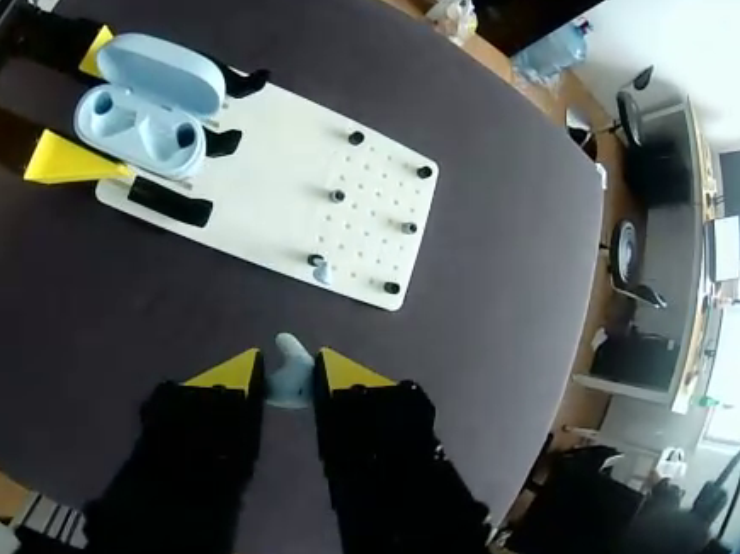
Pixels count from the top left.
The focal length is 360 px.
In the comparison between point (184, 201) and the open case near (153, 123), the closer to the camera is the open case near (153, 123).
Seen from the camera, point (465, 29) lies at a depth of 1239 mm.
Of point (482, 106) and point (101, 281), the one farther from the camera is point (482, 106).
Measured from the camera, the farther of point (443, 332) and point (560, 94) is point (560, 94).
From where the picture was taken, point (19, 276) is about 200 mm away.
